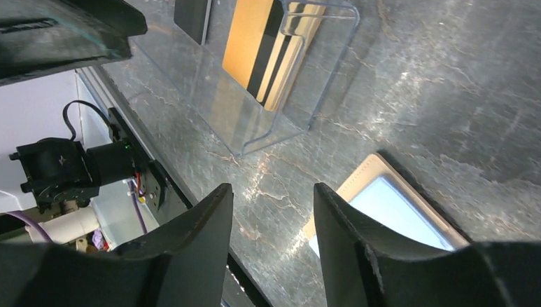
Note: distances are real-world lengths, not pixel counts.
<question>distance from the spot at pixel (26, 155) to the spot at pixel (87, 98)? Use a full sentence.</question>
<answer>From the spot at pixel (26, 155) to the spot at pixel (87, 98) it is 29.6 cm.</answer>
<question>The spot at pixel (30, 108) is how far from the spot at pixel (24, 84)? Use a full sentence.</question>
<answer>The distance of the spot at pixel (24, 84) from the spot at pixel (30, 108) is about 5.8 cm.</answer>
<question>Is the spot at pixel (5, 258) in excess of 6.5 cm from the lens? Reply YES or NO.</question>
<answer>NO</answer>
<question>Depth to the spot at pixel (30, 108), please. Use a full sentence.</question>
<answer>The estimated depth of the spot at pixel (30, 108) from the camera is 64.9 cm.</answer>
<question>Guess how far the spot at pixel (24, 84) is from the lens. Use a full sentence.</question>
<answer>The spot at pixel (24, 84) lies at roughly 61.5 cm from the camera.</answer>
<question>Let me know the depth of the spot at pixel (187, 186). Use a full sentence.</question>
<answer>In camera coordinates, the spot at pixel (187, 186) has a depth of 40.4 cm.</answer>
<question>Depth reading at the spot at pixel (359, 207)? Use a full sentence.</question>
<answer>The z-distance from the camera to the spot at pixel (359, 207) is 19.7 cm.</answer>
